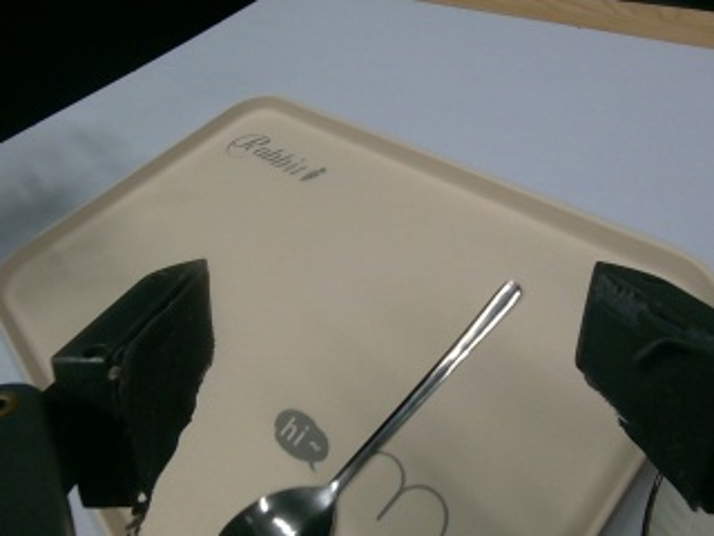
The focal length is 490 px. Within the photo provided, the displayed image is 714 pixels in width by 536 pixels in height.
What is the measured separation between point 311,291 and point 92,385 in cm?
21.5

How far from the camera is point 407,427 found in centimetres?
21.5

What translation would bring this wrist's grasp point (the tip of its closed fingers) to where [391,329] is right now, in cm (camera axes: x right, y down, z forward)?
(1.1, 2.5, 13.8)

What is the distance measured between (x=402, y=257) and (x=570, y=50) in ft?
0.815

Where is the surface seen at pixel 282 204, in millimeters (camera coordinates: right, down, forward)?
(-52, -44, 334)

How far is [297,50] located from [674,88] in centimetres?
33.7

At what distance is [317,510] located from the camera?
199 millimetres

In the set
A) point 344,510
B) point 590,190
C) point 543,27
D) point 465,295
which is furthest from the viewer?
point 543,27

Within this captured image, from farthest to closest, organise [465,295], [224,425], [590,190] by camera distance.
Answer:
1. [590,190]
2. [465,295]
3. [224,425]

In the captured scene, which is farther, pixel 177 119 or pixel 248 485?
pixel 177 119

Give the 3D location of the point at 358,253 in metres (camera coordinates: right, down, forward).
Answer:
(0.001, -0.009, 0.291)

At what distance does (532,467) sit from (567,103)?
261 mm

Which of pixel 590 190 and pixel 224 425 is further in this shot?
pixel 590 190

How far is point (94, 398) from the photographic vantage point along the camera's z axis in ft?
0.209

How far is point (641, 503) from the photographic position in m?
0.177

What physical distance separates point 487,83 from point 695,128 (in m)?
0.146

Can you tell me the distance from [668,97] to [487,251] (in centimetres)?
18.4

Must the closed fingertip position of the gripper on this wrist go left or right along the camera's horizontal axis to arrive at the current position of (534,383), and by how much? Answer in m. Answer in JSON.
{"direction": "right", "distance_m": 0.072}

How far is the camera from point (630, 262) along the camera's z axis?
0.807 feet

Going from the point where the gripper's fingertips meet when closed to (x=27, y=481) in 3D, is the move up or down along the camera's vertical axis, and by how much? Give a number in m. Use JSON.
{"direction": "down", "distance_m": 0.016}

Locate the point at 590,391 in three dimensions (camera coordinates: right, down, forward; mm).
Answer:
(100, 53, 210)

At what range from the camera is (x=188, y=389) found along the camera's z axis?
0.270 ft

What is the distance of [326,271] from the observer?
286mm

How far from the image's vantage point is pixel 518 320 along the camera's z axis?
0.784 feet

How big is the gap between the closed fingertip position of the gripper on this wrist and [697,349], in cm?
6.1

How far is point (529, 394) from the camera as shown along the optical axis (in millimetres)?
214

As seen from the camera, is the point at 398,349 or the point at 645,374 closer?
the point at 645,374
